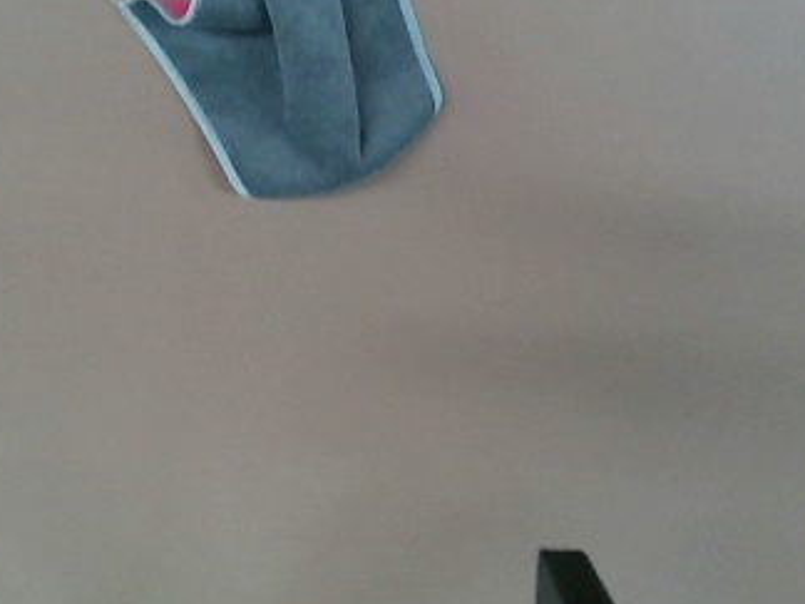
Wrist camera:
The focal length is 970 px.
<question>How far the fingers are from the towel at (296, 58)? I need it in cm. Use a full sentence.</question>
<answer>From the end effector fingertips to the towel at (296, 58) it is 41.8 centimeters.</answer>
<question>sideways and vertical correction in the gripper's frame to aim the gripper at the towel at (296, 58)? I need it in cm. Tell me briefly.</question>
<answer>It's 0.3 centimeters left and 10.5 centimeters up.</answer>
